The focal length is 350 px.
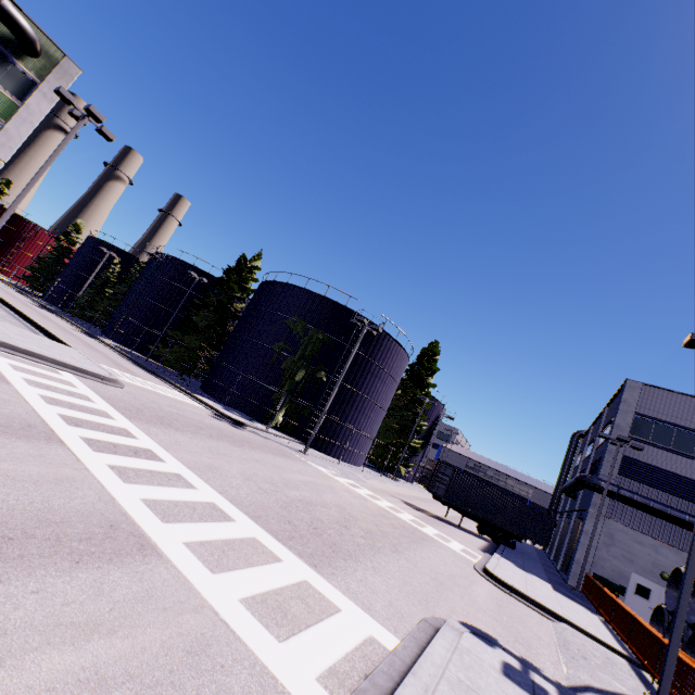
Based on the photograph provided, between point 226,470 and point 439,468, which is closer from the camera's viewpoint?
point 226,470

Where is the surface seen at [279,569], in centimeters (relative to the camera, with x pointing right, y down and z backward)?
(-122, 398, -623)

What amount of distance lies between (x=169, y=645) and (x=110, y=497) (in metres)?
3.18

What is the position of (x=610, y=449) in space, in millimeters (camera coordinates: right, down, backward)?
(18780, 7241, -24781)

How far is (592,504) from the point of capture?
23984 millimetres

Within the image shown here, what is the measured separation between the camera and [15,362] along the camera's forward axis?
11266 mm

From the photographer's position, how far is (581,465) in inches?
1490

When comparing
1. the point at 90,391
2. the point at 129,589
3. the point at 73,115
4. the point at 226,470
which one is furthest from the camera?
the point at 73,115

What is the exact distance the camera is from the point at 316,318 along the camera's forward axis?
100.0 feet

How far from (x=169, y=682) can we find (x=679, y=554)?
30338mm

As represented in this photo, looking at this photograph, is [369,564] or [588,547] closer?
[369,564]

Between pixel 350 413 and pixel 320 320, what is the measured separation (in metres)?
8.55

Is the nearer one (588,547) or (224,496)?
(224,496)

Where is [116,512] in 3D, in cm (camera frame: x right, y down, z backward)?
(-365, 260, -549)

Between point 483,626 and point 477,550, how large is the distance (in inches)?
503

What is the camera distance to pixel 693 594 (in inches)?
537

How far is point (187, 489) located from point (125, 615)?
4361 mm

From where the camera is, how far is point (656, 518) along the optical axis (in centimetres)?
2255

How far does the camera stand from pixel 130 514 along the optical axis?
563cm

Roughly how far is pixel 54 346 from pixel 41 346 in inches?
67.5

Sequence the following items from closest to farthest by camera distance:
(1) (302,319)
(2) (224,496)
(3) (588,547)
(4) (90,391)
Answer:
(2) (224,496)
(4) (90,391)
(3) (588,547)
(1) (302,319)

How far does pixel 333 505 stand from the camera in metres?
13.2

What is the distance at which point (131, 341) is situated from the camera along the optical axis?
132ft
